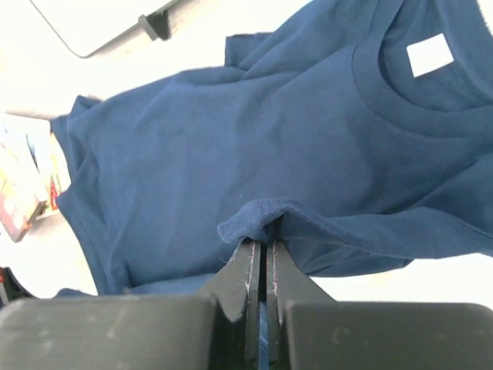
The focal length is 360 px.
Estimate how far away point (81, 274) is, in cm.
64.7
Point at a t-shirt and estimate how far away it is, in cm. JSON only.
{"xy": [252, 144], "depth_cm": 37.8}
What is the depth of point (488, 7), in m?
0.28
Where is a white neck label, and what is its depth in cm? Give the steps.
Pixel: (430, 54)
Opposite edges: (423, 41), (434, 69)
Size in the image = √((434 - 423)² + (69 - 41)²) = 30 px
Real size ≈ 2.5 cm
Distance from the camera = focal length · real size / size in the image = 360 · 2.5 / 30 = 30.0 cm
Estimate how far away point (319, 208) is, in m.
0.34
